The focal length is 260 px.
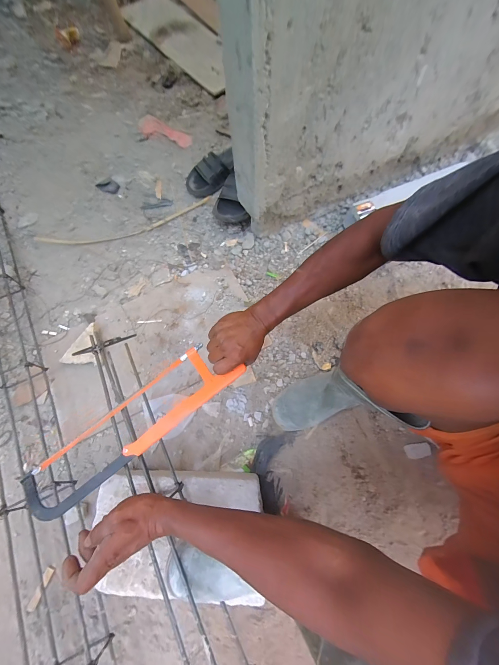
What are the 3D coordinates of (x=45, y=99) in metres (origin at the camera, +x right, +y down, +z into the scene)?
(-0.815, -0.930, 1.022)

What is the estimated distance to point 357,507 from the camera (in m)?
0.531

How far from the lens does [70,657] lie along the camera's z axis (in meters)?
0.487

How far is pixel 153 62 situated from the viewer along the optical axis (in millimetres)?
1116

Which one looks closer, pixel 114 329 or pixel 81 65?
pixel 114 329

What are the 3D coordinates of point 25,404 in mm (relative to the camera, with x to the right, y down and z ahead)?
(-587, 189, 670)

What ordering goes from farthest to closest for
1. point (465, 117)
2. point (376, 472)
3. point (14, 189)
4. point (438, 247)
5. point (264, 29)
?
point (14, 189), point (465, 117), point (376, 472), point (264, 29), point (438, 247)

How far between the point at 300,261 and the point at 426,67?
0.449 meters

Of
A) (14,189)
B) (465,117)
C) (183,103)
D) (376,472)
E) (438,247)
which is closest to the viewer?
(438,247)

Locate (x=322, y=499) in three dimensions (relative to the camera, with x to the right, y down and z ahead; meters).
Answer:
(0.155, 0.355, 0.545)

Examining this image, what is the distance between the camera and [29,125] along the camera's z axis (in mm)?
971

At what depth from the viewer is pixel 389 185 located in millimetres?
810

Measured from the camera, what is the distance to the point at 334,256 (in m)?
0.392

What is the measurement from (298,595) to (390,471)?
1.307ft

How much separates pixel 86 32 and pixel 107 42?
0.101m

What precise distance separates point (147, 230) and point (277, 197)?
44.9 centimetres

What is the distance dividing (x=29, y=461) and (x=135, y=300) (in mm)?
479

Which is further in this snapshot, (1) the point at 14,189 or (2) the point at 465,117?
(1) the point at 14,189

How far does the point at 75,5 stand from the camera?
3.942 feet

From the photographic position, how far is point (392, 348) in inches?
7.28

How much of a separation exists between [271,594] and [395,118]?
867 millimetres

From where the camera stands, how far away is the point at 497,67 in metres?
0.547

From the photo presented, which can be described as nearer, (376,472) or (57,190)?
(376,472)
